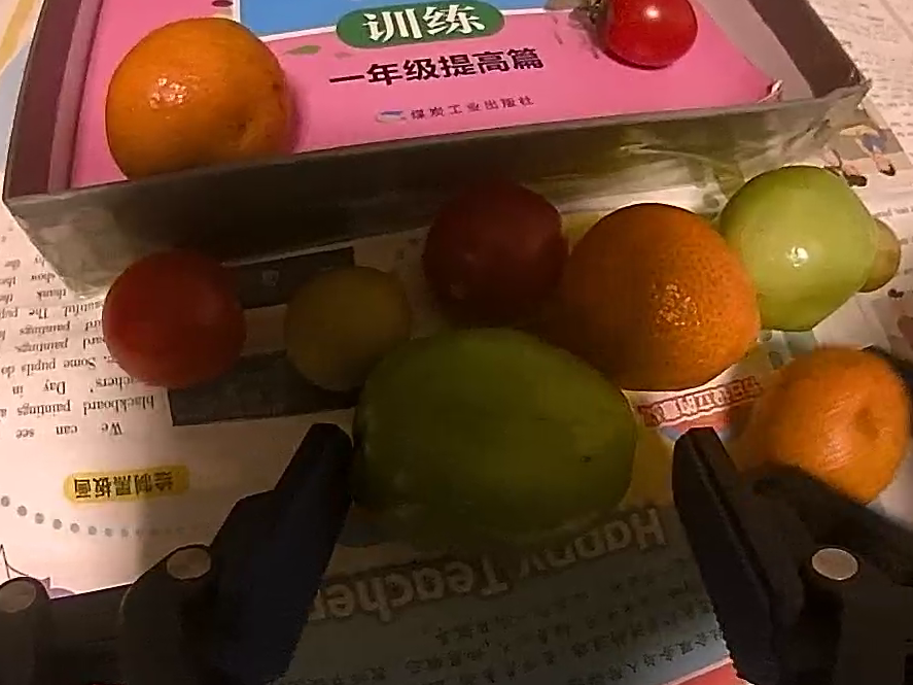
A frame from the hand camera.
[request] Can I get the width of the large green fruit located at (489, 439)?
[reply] It's about 49 millimetres across.
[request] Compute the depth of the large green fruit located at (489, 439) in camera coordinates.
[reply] Roughly 99 millimetres from the viewpoint.
